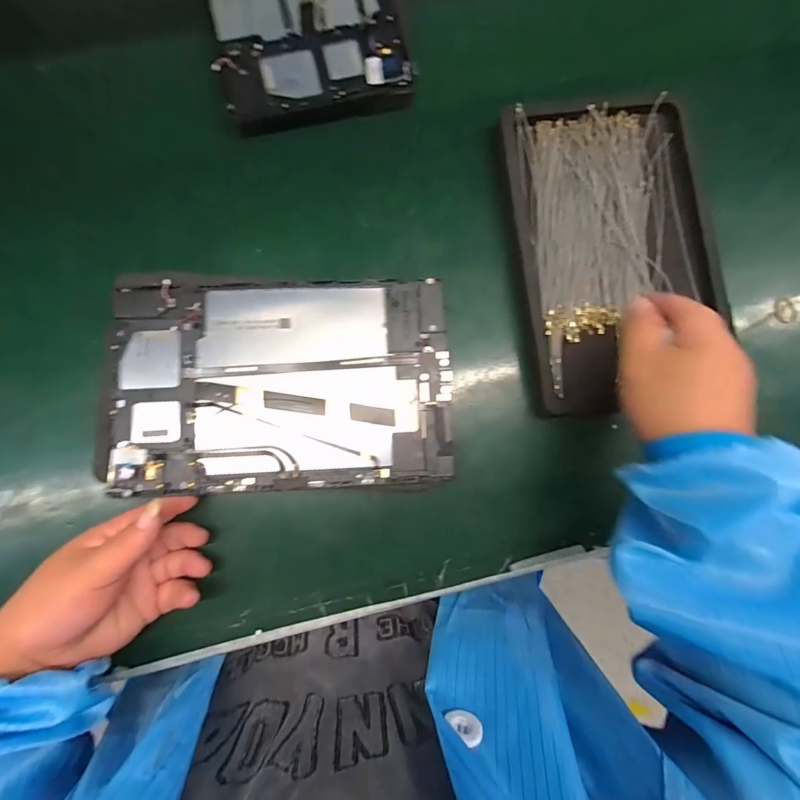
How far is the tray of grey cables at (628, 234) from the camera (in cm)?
31.3
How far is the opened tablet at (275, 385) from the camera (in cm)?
28.5
